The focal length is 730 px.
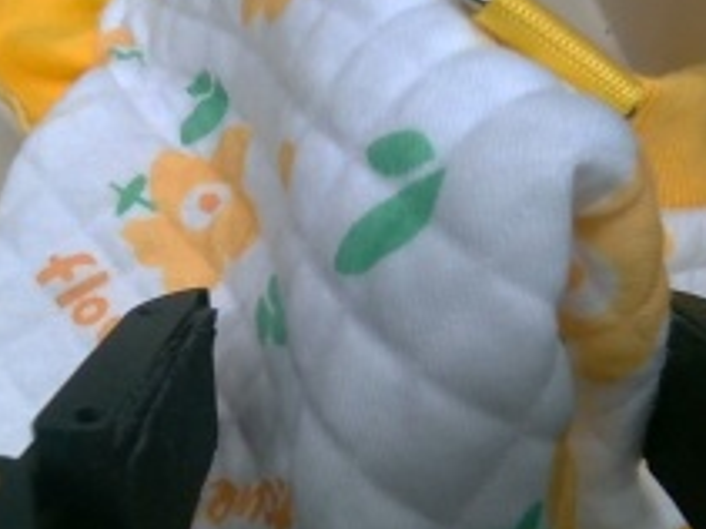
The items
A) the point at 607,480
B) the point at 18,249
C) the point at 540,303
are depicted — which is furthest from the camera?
the point at 18,249

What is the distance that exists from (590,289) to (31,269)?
0.286ft

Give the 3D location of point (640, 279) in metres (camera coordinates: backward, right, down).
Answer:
(-0.074, 0.029, 0.002)

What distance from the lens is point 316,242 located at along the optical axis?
7.5 centimetres

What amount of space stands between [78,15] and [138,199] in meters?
0.061

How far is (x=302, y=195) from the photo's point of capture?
79 millimetres

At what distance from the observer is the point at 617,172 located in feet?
0.214

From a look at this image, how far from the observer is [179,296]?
0.293ft

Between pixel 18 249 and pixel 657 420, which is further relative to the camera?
pixel 18 249

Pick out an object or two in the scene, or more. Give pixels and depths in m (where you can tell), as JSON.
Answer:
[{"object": "garment", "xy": [396, 232], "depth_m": 0.067}, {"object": "yellow zip", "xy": [547, 38]}]

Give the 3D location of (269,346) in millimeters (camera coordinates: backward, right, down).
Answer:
(-84, -10, 10)

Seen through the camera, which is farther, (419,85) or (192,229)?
(192,229)

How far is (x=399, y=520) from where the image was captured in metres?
0.066

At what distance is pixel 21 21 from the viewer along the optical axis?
15.5 centimetres

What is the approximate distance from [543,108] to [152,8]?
0.322 ft

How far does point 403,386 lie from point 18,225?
8.3 cm

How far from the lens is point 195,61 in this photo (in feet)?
0.426

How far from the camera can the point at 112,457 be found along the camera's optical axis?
62 mm
